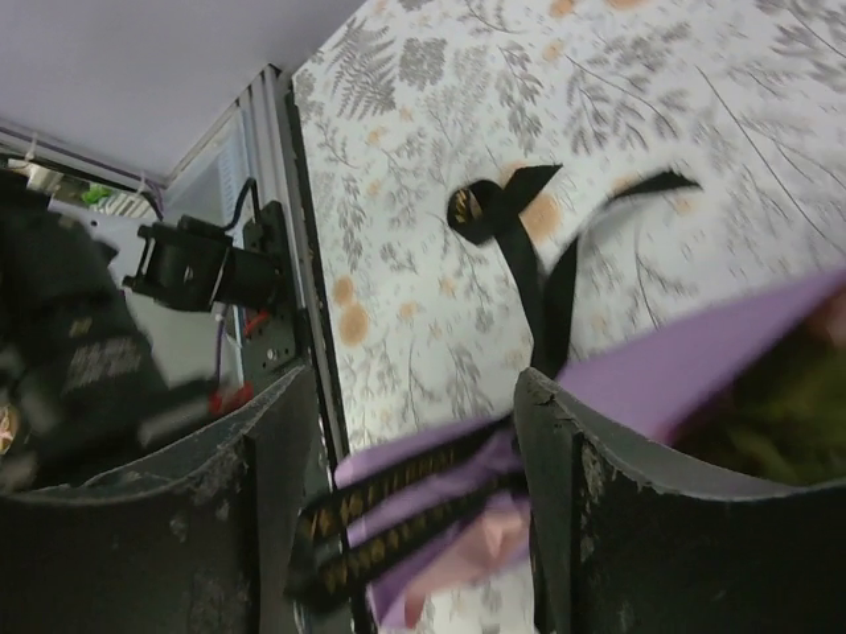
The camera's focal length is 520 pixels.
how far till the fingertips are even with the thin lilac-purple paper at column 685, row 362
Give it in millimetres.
About 47 mm.
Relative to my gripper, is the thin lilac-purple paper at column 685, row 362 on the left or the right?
Right.
